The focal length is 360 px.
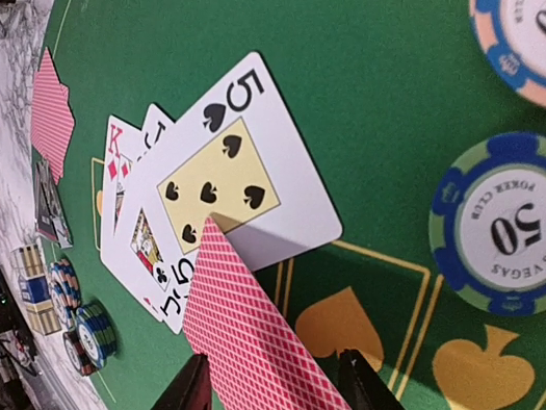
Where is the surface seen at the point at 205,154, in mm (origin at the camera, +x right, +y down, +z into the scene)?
(-24, -18, 126)

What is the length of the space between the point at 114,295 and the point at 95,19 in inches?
6.31

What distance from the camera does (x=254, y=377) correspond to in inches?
4.20

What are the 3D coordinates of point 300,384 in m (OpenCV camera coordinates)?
(0.007, 0.049, 0.089)

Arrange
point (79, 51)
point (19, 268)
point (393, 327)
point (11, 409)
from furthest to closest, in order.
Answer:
point (11, 409), point (19, 268), point (79, 51), point (393, 327)

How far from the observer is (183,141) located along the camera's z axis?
13.2 centimetres

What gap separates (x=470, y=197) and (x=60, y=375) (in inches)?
18.96

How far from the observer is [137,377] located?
203mm

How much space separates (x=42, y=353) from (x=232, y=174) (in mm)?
489

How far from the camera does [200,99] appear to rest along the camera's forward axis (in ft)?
0.406

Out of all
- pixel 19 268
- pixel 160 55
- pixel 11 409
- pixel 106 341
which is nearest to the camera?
pixel 160 55

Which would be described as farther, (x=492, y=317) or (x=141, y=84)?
(x=141, y=84)

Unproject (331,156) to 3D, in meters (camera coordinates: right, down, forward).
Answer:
(0.016, -0.013, 0.098)

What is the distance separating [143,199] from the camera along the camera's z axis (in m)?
0.156

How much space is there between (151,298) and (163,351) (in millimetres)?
31

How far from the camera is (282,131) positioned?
105 mm

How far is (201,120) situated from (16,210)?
35.2 cm

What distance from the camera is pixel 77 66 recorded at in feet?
0.604

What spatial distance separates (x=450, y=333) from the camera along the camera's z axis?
0.084 meters

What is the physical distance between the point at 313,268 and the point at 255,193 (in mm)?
31

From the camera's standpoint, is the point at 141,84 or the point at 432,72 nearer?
the point at 432,72

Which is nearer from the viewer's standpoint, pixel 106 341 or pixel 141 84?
pixel 141 84

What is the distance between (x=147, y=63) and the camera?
140 mm
